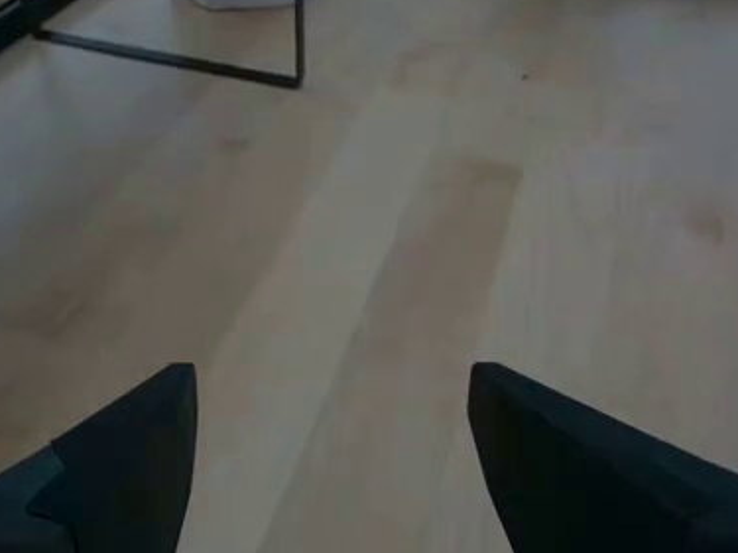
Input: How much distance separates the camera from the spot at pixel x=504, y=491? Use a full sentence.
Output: The depth of the spot at pixel x=504, y=491 is 96 mm.
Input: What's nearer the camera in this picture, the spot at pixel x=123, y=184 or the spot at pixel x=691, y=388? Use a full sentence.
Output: Of the spot at pixel x=123, y=184 and the spot at pixel x=691, y=388, the shallower in depth is the spot at pixel x=691, y=388.
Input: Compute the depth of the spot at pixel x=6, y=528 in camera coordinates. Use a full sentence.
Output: Judging by eye, the spot at pixel x=6, y=528 is 52 mm from the camera.
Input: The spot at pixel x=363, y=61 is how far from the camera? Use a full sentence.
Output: The z-distance from the camera to the spot at pixel x=363, y=61 is 414 mm.
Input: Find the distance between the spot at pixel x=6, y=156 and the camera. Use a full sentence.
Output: The camera is separated from the spot at pixel x=6, y=156 by 326 mm.
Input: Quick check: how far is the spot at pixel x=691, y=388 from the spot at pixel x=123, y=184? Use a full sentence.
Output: distance from the spot at pixel x=691, y=388 to the spot at pixel x=123, y=184 is roughly 267 mm
